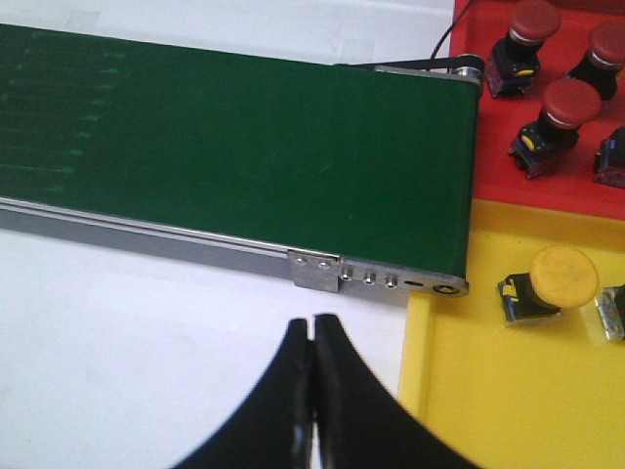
[request] If the wrist camera were remounted upside down, on which side of the yellow button at (562, 277) would the gripper show up in its photos, left or right?
[reply] right
[request] After swapping the positions of the metal bracket at (376, 277) and the yellow button at (562, 277) in an editor, which side of the yellow button at (562, 277) is the metal bracket at (376, 277) on, left or right?
[reply] right
